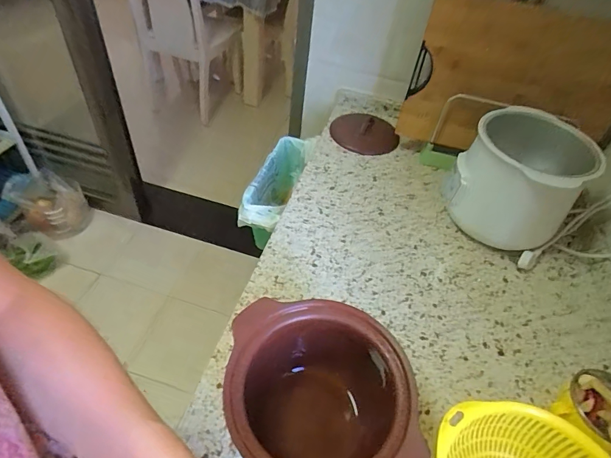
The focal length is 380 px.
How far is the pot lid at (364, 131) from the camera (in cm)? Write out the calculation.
Endpoints: (330, 124), (398, 144)
Real size ≈ 17.4 cm
Apparent size = √((398 - 330)² + (144 - 124)²) = 71 px
Depth = focal length · real size / apparent size = 380 · 17.4 / 71 = 93.1 cm
